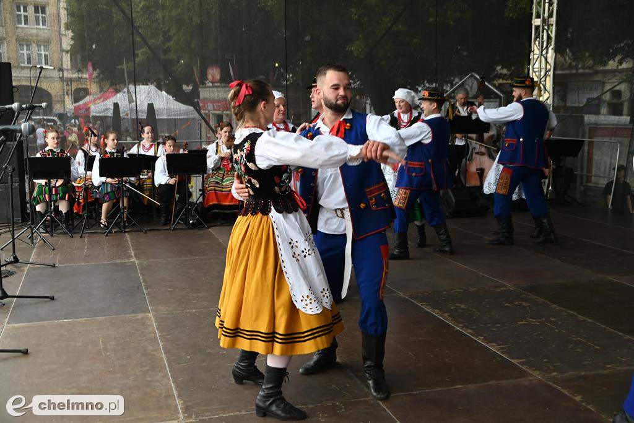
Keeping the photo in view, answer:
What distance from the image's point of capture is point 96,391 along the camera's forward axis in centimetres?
358

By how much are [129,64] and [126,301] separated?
5897 mm

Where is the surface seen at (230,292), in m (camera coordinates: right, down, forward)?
(-0.42, 0.39, 3.24)

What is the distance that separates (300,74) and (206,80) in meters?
1.61

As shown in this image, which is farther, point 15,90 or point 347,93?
point 15,90

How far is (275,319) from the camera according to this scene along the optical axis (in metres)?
3.13

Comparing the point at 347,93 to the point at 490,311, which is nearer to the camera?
the point at 347,93

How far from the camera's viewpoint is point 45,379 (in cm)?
376

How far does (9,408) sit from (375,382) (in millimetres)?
1874

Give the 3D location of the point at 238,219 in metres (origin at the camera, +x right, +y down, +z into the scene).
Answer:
(-0.39, 0.04, 3.32)

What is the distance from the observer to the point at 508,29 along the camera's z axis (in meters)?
11.7

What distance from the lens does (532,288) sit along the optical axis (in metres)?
5.56

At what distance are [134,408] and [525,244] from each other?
204 inches

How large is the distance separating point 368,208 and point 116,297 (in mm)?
2876

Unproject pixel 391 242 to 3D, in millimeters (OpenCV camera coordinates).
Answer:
(860, 357, 7715)

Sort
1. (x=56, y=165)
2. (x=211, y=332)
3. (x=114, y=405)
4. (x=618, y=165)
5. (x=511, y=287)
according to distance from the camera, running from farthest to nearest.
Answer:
(x=618, y=165), (x=56, y=165), (x=511, y=287), (x=211, y=332), (x=114, y=405)

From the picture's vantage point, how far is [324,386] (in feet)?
11.9

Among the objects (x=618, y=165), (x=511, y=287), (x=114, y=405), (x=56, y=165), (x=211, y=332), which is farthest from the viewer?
(x=618, y=165)

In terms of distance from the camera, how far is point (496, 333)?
14.6 feet

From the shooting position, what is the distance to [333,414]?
3.28 meters

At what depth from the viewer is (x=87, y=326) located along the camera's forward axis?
4727 mm

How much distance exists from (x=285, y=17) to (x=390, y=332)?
788cm

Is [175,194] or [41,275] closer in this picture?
[41,275]
